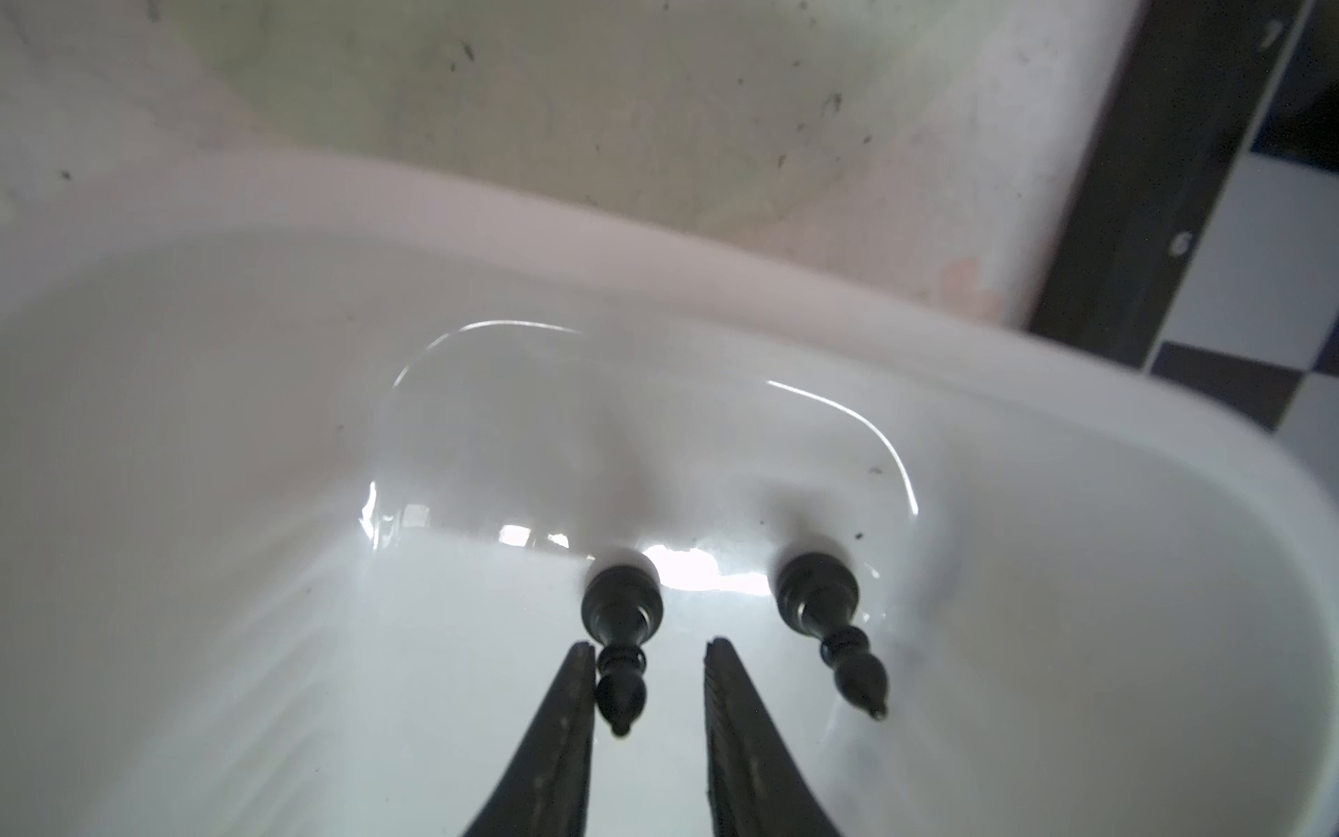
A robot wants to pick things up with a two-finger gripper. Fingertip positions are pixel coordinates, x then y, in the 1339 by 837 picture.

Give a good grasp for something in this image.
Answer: [[781, 641], [868, 571]]

